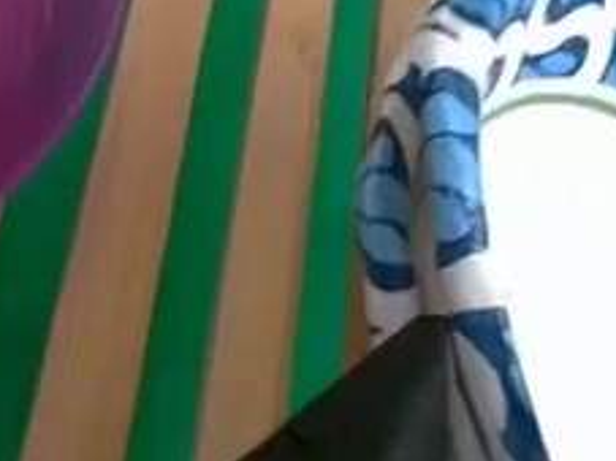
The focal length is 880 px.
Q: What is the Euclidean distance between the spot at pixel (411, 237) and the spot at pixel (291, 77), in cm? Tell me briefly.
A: approx 7.7 cm
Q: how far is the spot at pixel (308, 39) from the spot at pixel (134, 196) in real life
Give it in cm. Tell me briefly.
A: Roughly 5.6 cm in a straight line.
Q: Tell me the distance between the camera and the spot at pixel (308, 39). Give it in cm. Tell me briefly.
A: That's 19.9 cm.
